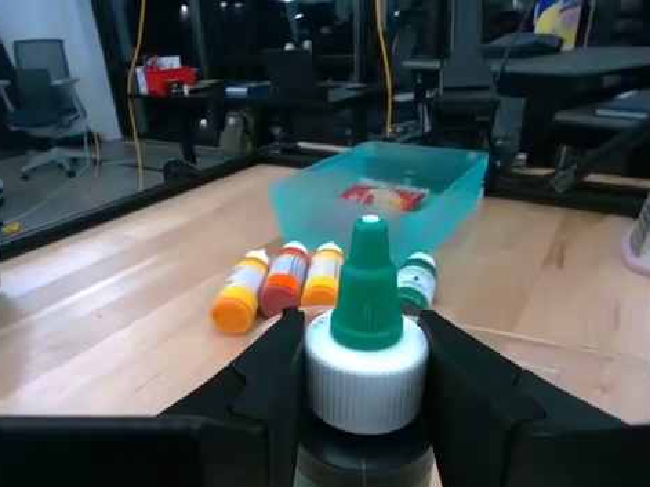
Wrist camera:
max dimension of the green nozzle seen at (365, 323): 0.027 m
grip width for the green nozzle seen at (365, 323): 0.011 m
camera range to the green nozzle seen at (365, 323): 0.087 m
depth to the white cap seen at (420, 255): 0.421 m
